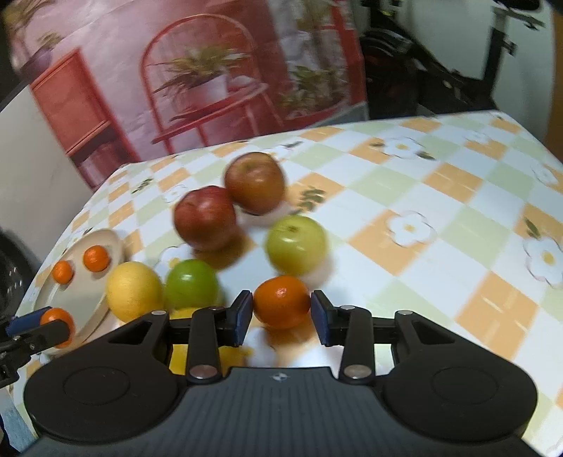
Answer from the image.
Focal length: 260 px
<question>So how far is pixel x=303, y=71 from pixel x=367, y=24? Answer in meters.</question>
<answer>That's roughly 0.466 m.</answer>
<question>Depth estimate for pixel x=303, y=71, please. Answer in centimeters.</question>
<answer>Depth: 90.2 cm.</answer>
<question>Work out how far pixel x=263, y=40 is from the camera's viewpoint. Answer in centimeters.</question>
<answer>Approximately 76.0 cm.</answer>
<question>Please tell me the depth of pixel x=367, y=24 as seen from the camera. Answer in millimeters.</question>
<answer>Somewhere near 901 mm.</answer>
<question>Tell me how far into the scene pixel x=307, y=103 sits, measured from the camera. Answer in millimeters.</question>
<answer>The camera is 990 mm from pixel x=307, y=103.</answer>
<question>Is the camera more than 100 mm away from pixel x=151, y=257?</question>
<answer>Yes</answer>
